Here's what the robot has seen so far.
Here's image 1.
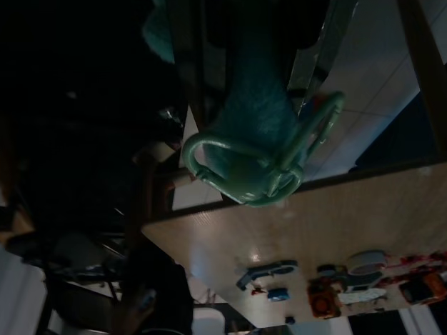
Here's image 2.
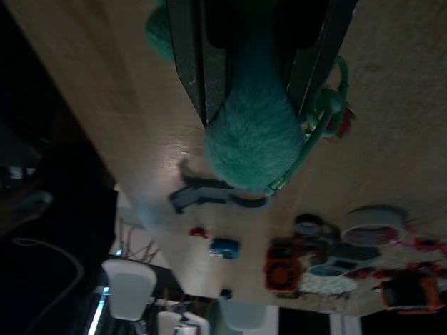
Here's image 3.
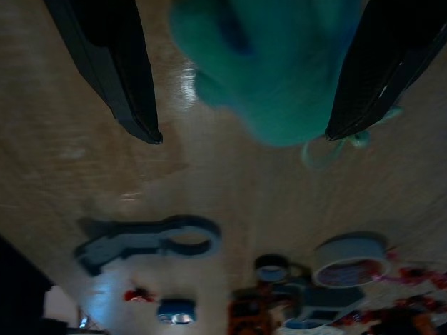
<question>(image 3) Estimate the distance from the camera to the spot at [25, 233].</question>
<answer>332 mm.</answer>
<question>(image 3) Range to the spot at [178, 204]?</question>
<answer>307 mm.</answer>
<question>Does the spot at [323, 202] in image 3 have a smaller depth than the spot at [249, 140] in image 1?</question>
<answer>No.</answer>
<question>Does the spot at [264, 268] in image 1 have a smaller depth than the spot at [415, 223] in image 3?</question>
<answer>No.</answer>
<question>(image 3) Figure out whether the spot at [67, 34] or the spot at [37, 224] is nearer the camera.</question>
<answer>The spot at [67, 34].</answer>
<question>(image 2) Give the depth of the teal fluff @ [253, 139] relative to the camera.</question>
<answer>74 mm.</answer>
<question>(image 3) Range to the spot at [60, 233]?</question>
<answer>335 mm.</answer>
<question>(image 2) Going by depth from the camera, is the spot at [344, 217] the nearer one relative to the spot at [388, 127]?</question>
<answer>No.</answer>
